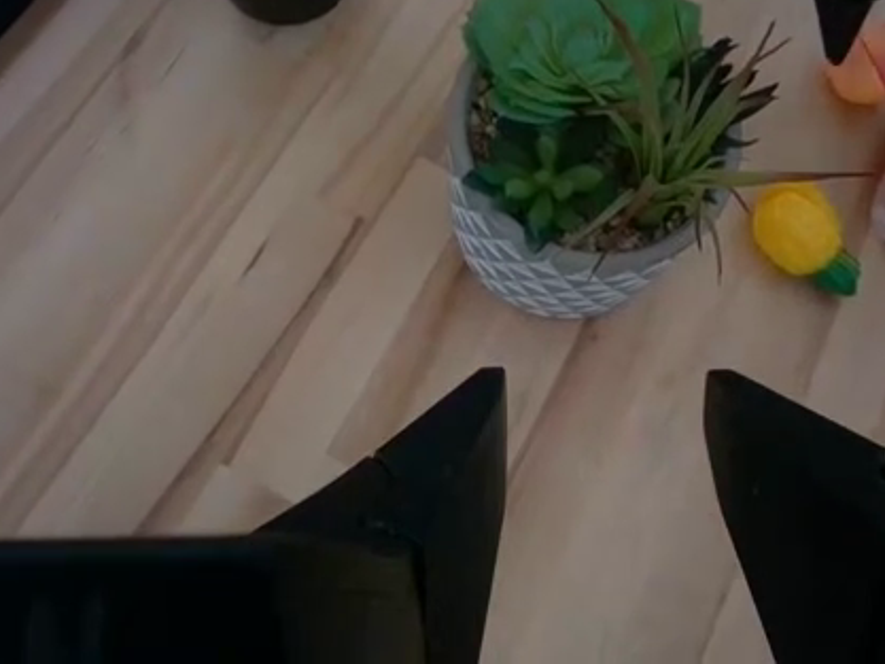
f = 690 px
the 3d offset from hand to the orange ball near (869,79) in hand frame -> right: 0.194 m, up: 0.032 m and forward: 0.360 m
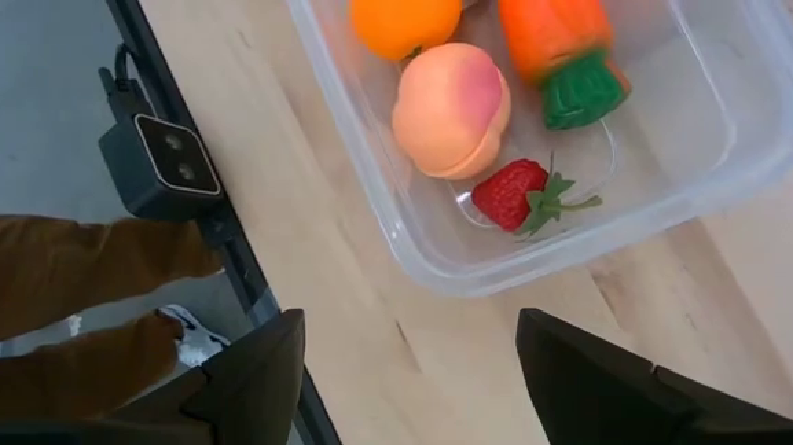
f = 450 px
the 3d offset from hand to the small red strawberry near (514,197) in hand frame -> right: 0.048 m, up: 0.010 m and forward: 0.090 m
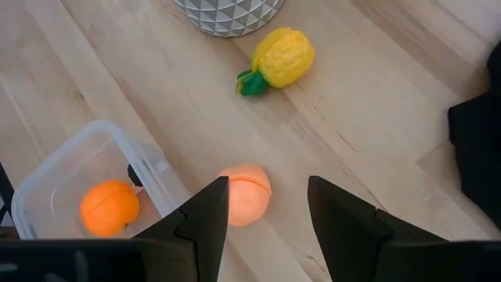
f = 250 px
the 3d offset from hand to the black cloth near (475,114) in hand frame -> right: 0.176 m, up: 0.004 m and forward: 0.106 m
